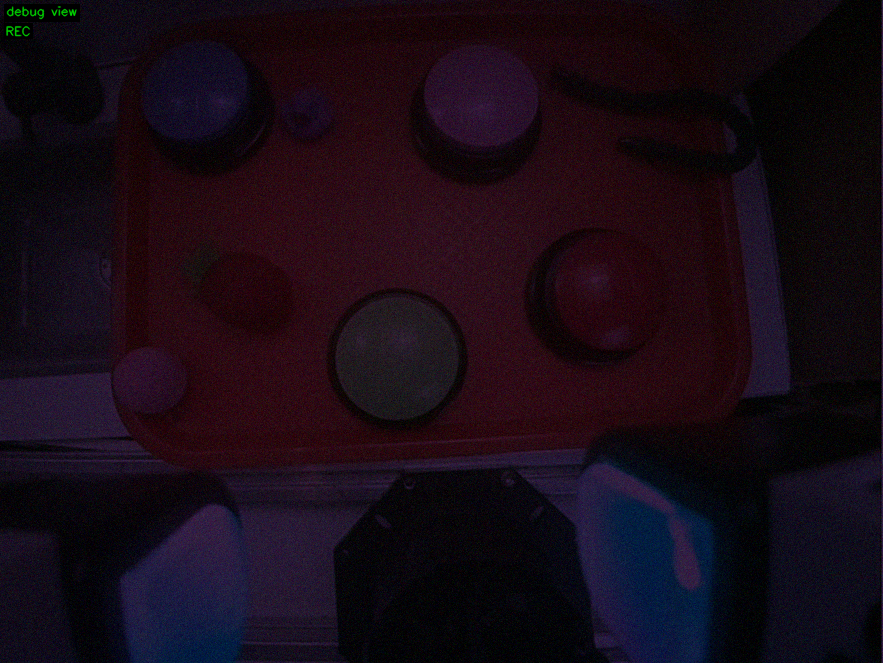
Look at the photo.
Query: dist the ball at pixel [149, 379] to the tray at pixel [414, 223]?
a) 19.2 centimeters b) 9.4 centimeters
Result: a
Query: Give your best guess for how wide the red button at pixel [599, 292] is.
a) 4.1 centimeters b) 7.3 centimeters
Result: b
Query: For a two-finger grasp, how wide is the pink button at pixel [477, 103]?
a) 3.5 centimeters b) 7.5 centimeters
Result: b
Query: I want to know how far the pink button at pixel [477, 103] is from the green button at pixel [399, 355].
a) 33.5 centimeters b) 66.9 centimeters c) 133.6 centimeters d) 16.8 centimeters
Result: d
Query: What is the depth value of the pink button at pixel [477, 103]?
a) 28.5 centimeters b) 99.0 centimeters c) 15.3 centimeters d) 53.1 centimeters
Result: a
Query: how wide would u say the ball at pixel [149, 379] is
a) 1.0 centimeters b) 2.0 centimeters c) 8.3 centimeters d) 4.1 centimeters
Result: d
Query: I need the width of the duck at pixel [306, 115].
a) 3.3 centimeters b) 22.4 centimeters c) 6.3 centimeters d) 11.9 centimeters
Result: a
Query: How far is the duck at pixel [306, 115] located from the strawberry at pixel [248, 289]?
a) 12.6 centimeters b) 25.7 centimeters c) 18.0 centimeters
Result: a
